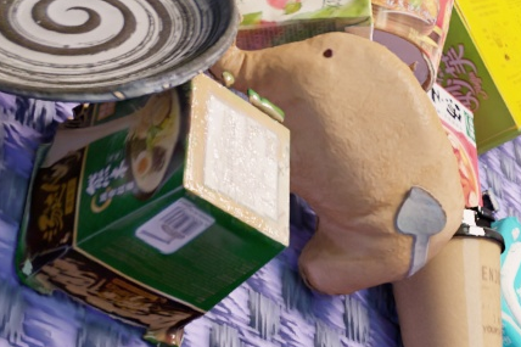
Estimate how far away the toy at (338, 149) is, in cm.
75.2
